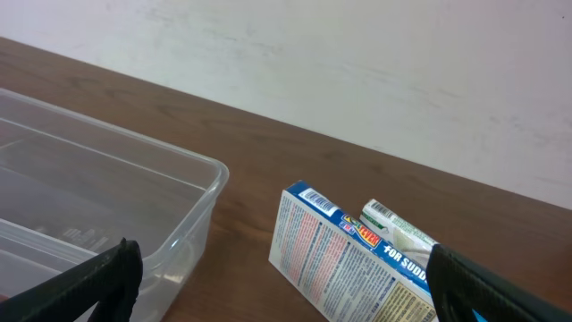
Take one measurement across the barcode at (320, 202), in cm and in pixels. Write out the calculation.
Physical span ~ 3.2 cm
Edge pixels: (304, 191), (334, 211)
Apparent span = sqrt((334 - 304)**2 + (211 - 191)**2) = 36 px
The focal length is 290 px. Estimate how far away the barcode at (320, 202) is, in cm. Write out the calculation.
Distance = focal length * physical span / apparent span = 290 * 3.2 / 36 = 25.8 cm
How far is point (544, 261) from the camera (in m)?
0.410
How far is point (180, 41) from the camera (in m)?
0.586
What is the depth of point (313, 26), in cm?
52.0
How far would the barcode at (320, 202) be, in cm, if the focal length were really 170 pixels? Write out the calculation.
Distance = focal length * physical span / apparent span = 170 * 3.2 / 36 = 15.1 cm
